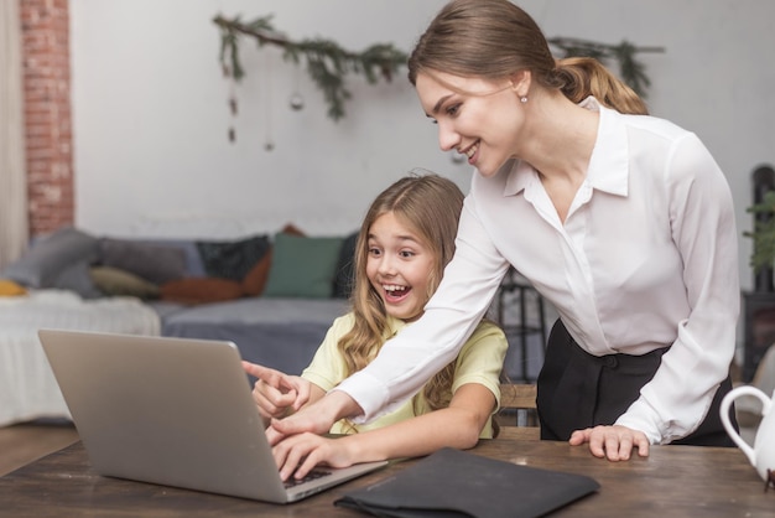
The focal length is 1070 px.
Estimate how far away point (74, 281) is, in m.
5.547
